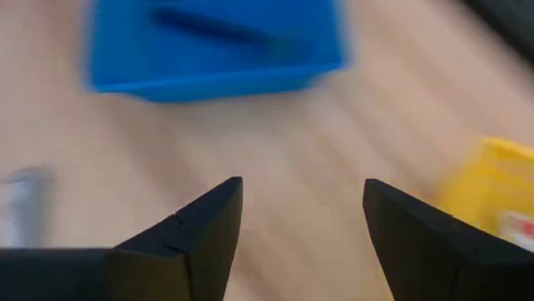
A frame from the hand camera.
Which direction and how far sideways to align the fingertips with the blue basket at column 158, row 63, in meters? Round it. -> 0.11 m to the left
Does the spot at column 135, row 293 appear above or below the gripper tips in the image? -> Below
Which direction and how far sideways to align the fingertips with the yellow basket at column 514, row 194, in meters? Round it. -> 0.14 m to the right
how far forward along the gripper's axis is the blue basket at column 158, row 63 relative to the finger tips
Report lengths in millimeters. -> Approximately 145 mm
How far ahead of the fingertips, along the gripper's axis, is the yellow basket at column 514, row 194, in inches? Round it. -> Approximately 3 in
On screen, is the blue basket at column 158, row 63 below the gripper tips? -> No
